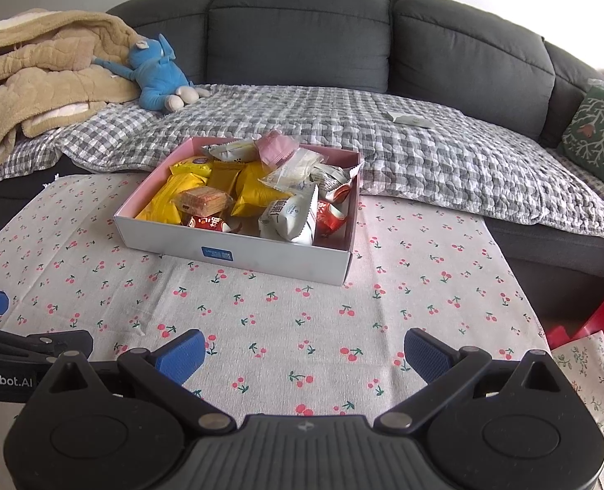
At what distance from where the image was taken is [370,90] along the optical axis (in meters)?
0.82

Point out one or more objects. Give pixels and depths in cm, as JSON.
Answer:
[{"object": "white packet", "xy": [291, 218], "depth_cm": 27.3}]

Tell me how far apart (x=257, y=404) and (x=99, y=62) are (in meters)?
1.06

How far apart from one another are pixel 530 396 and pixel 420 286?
0.833 feet

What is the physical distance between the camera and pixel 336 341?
9.45 inches

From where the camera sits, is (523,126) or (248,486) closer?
(248,486)

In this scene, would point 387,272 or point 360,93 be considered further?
point 360,93

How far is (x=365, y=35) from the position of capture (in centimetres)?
75.9

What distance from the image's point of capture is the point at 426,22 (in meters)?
0.70

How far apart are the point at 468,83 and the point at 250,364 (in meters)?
0.94

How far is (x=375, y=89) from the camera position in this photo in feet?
2.70

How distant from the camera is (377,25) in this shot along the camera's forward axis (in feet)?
2.47

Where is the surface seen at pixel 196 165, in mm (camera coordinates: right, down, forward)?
(-136, -104, 373)

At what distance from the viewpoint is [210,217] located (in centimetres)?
30.6

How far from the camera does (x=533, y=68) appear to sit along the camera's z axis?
67.7 cm

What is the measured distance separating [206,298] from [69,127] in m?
0.66

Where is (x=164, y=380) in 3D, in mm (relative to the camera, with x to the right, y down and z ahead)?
(-36, 35, 69)

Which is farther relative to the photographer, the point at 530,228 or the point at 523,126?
the point at 523,126
